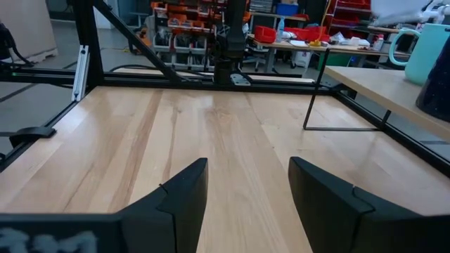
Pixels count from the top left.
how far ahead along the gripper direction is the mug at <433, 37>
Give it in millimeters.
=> About 279 millimeters, forward only.
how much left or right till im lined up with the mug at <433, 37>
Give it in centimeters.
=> That's 31 centimeters to the right.
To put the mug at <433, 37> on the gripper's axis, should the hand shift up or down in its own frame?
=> The gripper should go up.
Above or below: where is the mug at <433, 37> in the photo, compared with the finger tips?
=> The mug at <433, 37> appears above the finger tips in the photo.
